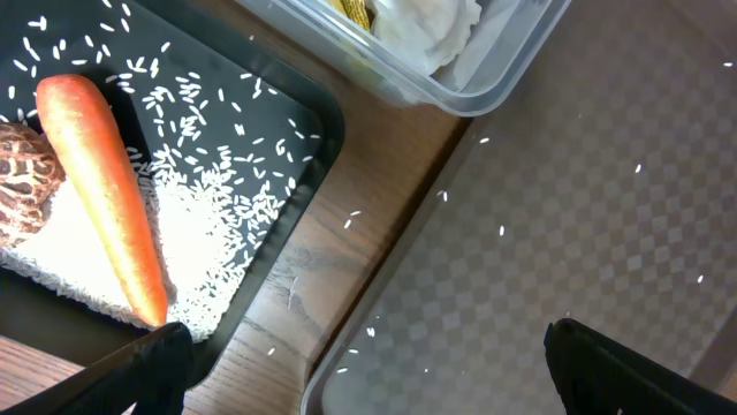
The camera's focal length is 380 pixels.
Pixel [199, 206] vs pixel [636, 186], which is nearer the lens?
[a] pixel [636, 186]
[b] pixel [199, 206]
=> b
Please compute the straight-line distance between pixel [699, 142] and pixel [199, 206].
[a] 35.7 centimeters
[b] 75.5 centimeters
[c] 159.8 centimeters
=> a
Is pixel [449, 128] nearer than 30 centimeters to the camera or not?
[a] No
[b] Yes
=> b
What's the depth to pixel [379, 280]?
[a] 25.2 centimeters
[b] 42.5 centimeters
[c] 15.0 centimeters
=> a
Now find how far pixel [585, 80] is from pixel [636, 186].
[a] 1.9 centimeters
[b] 8.9 centimeters
[c] 4.1 centimeters
=> b
Say the depth of pixel [699, 142].
[a] 109.4 centimeters
[b] 55.1 centimeters
[c] 14.0 centimeters
[d] 27.7 centimeters
=> d
Are the camera and pixel [534, 361] separated by more than 70 centimeters?
[a] No
[b] Yes
=> a
distance from camera to pixel [585, 80]?
[a] 57.5 centimeters
[b] 38.3 centimeters
[c] 25.5 centimeters
=> c
